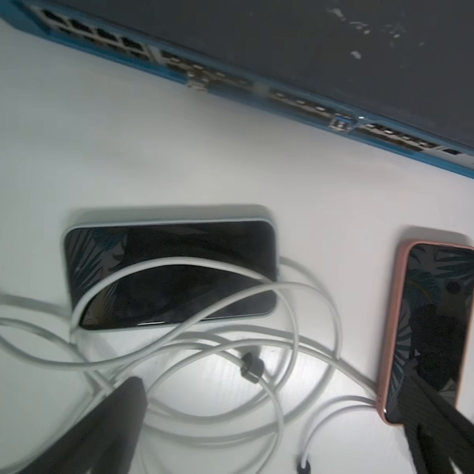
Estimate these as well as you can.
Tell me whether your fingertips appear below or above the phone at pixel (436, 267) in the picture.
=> below
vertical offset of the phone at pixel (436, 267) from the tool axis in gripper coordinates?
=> down by 3.5 cm
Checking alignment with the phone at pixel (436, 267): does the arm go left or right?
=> right
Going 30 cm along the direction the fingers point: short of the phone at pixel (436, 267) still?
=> no
